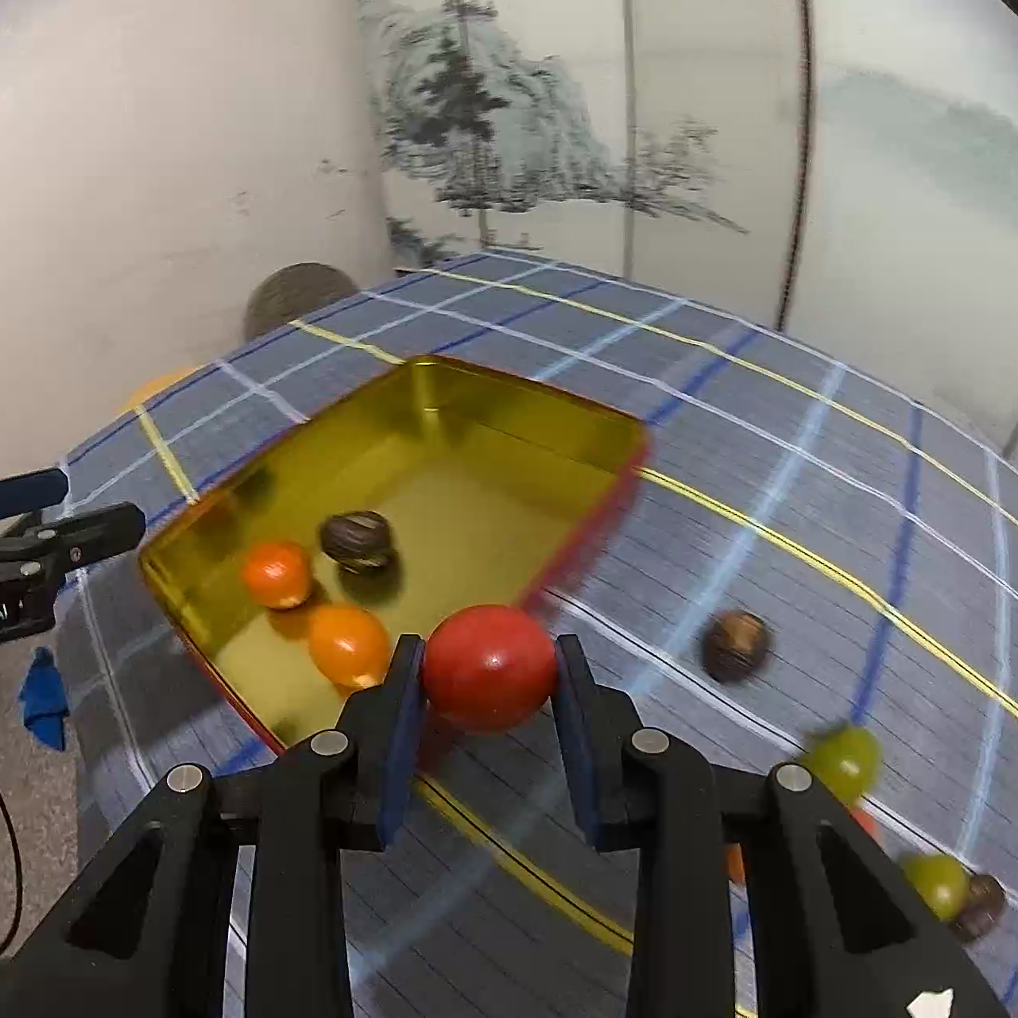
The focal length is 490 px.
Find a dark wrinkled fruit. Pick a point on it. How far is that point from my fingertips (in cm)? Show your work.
Where the fingertips would meet: at (489, 658), depth ≈ 12.9 cm
Dark wrinkled fruit: at (355, 539), depth ≈ 24.0 cm
Ahead = object depth - fingertip depth = 24.0 - 12.9 = 11.1 cm
Right of the fingertips ≈ -6.6 cm
Down from the fingertips ≈ -2.9 cm
Total distance = sqrt(ahead^2 + right^2 + down^2) = sqrt(11.1^2 + (-6.6)^2 + (-2.9)^2) = 13.2 cm
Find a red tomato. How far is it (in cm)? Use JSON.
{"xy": [488, 671], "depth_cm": 10.1}
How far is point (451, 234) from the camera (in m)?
1.41
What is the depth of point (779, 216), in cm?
60.5
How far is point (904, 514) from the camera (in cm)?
25.7
